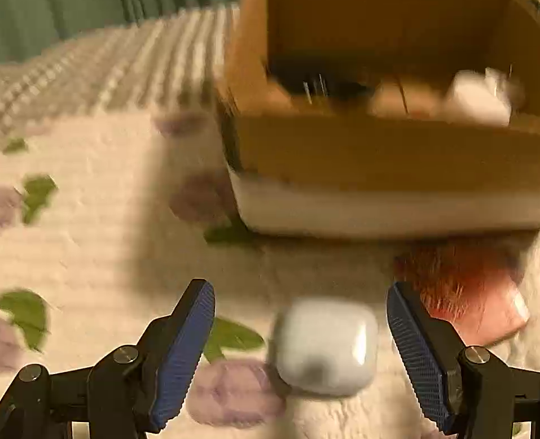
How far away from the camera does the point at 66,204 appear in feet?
0.665

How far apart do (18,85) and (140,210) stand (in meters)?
0.297

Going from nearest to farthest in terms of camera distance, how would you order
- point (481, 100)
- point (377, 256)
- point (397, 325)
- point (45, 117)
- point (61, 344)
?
point (397, 325) → point (481, 100) → point (61, 344) → point (377, 256) → point (45, 117)

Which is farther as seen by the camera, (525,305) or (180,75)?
(180,75)

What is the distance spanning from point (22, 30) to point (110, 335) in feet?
4.170

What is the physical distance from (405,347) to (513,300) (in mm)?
119

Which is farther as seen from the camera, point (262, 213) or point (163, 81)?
point (163, 81)

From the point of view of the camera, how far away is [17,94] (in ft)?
0.952

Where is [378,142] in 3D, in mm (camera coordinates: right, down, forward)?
(37, -26, 111)

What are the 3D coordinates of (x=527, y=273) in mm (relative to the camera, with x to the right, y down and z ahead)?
(155, 36, 167)

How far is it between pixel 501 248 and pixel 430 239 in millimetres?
52

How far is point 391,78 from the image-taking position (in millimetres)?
264

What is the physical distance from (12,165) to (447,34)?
0.372 meters

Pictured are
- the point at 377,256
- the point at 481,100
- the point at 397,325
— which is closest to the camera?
the point at 397,325

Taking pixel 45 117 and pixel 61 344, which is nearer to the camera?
pixel 61 344

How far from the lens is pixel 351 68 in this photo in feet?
0.887

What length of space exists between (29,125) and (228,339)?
253 mm

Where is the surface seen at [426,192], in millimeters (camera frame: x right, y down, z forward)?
(65, -11, 134)

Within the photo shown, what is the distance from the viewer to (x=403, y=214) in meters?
0.148

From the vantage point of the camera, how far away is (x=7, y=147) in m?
0.230

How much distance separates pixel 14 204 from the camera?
198 millimetres

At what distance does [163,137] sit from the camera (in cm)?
23.7

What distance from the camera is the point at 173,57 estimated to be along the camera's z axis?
0.993ft
